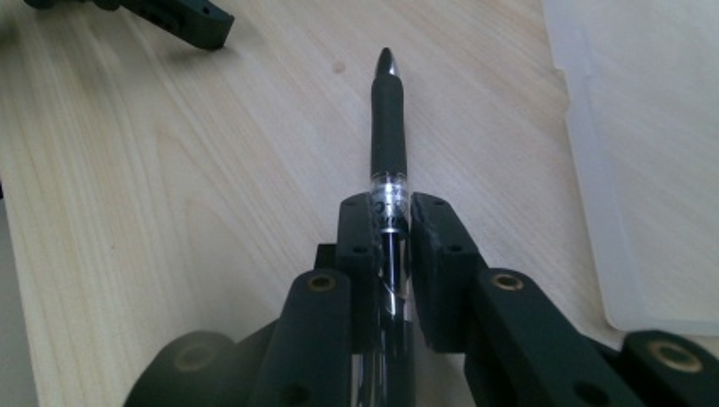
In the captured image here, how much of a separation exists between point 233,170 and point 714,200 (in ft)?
0.526

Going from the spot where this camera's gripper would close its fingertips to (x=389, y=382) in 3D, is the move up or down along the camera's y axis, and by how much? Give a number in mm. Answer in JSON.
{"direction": "down", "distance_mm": 32}

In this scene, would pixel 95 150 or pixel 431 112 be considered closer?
pixel 431 112

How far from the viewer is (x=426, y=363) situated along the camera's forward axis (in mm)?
93

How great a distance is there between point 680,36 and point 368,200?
139 mm

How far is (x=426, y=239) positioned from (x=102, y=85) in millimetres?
182

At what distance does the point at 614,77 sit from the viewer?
13.4cm

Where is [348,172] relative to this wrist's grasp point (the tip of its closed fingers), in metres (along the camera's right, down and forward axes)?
(-0.013, -0.018, 0.023)

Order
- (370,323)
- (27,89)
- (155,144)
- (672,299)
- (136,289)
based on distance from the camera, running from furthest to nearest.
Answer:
(27,89), (155,144), (136,289), (672,299), (370,323)

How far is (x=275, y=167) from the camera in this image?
0.141 m

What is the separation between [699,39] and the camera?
13.5 cm

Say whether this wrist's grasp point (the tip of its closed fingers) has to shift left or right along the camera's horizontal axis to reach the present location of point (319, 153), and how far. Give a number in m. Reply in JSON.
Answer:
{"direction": "left", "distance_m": 0.024}

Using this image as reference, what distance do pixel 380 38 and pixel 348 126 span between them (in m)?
0.048

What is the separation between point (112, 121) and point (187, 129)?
0.040 meters

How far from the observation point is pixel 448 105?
5.54 inches

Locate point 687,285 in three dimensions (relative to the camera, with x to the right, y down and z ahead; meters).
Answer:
(0.092, 0.023, 0.102)

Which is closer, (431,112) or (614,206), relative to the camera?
(614,206)

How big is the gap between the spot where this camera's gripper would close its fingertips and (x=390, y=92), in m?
0.042

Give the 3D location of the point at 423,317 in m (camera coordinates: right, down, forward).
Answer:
(0.015, 0.026, 0.084)

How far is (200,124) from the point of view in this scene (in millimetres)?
157

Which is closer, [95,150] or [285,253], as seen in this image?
[285,253]

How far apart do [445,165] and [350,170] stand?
34 millimetres

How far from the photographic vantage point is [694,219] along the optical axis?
0.109 metres

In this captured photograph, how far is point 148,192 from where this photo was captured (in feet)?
0.479

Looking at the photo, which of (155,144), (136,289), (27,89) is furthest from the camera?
(27,89)

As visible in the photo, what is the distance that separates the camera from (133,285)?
130 millimetres

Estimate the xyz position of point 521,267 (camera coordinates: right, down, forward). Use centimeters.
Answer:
(4.9, 2.0, 11.2)
